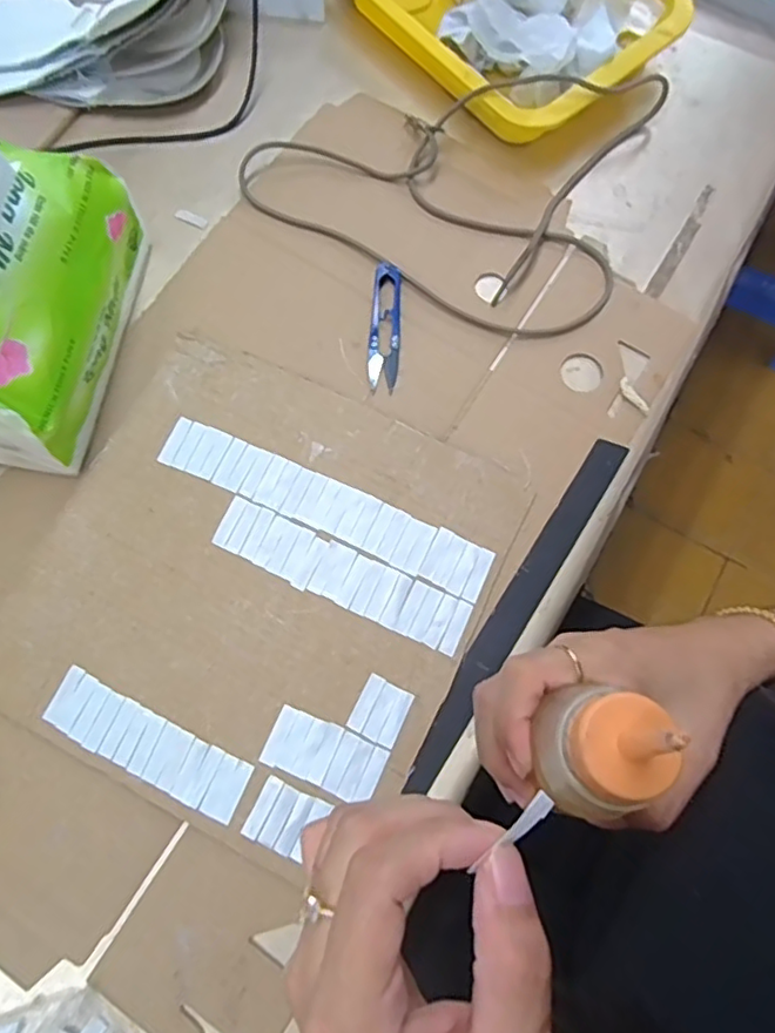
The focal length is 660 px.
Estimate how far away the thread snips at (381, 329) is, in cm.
49.0
